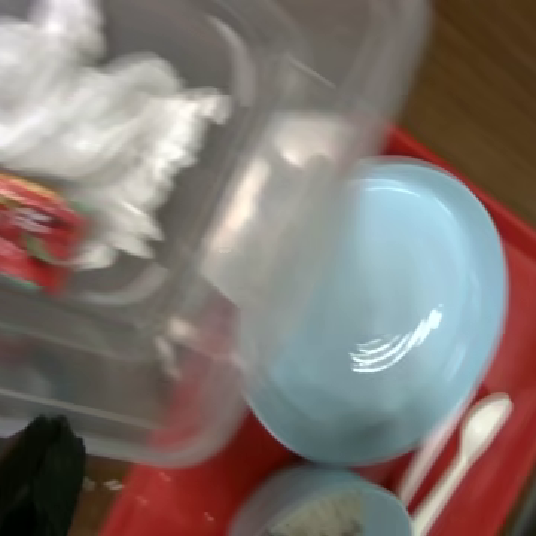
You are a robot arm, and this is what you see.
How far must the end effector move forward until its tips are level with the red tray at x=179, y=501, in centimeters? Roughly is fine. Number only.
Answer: 12
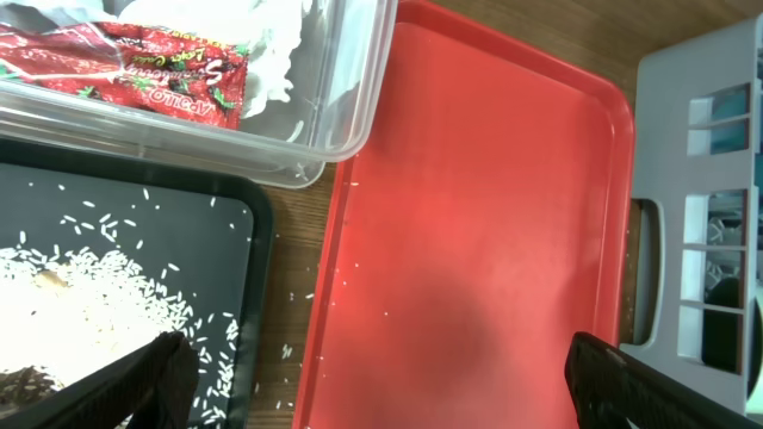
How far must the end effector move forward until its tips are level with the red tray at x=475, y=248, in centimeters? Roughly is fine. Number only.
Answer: 22
